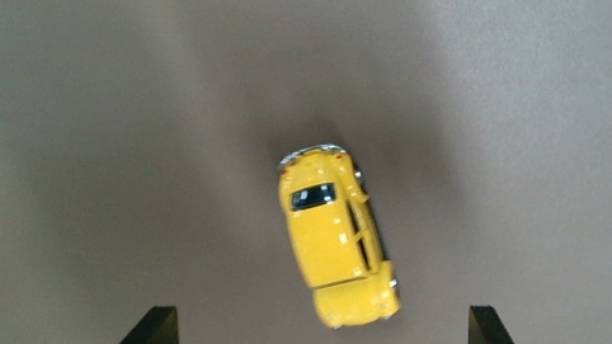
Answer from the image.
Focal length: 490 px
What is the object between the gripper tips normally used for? It is a toy car, normally used for play or display.
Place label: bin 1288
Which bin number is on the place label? Bin 1288
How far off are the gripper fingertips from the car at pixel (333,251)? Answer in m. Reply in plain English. About 0.097 m straight-line.
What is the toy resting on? A plain grey surface.
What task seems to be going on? The gripper seems to be positioned to pick up a small toy.
